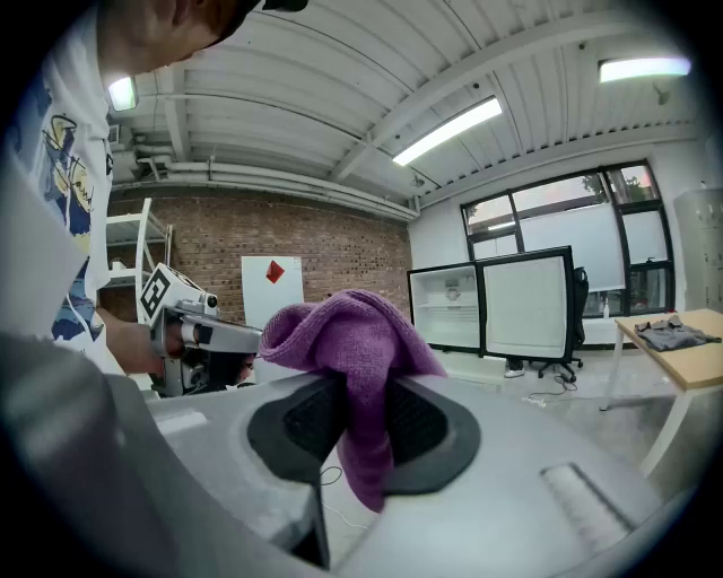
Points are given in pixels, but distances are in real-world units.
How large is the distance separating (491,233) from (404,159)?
194.1cm

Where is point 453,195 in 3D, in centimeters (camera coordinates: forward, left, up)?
(261.6, -155.5, 158.4)

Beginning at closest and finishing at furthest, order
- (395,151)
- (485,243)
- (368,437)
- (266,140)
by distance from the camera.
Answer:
(368,437)
(266,140)
(395,151)
(485,243)

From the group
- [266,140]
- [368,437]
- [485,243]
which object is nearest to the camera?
[368,437]

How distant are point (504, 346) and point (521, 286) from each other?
25.1 cm

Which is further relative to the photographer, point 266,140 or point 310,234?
point 310,234

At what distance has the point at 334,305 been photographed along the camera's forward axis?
10.0 cm

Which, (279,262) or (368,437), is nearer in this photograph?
(368,437)

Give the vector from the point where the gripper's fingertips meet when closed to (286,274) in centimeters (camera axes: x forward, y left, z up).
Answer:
(124.7, 66.1, 14.0)

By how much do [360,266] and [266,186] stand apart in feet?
5.445

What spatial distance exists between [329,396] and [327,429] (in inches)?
0.80

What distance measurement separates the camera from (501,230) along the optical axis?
2248 mm

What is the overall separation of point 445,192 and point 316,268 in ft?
8.131

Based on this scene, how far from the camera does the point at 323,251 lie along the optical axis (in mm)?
2211

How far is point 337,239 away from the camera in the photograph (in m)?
2.348

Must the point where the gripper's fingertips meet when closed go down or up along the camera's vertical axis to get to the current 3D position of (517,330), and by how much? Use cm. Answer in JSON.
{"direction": "down", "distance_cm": 12.4}

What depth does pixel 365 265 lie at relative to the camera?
2634mm

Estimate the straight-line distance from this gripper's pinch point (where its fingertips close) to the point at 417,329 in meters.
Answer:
0.928

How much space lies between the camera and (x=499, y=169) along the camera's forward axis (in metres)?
1.828

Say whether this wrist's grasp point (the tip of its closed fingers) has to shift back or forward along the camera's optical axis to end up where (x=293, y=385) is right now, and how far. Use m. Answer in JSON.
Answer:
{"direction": "back", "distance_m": 0.036}

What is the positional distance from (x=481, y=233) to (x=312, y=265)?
2.755m

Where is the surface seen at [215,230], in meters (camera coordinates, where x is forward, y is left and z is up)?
(1.405, 1.587, 0.574)

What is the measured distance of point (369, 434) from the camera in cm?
9.0

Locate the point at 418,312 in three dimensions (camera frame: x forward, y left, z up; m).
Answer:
(0.978, -0.314, -0.161)

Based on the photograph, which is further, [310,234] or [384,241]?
[384,241]

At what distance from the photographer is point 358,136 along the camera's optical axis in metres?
1.464

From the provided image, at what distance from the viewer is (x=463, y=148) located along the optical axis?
1.625 m
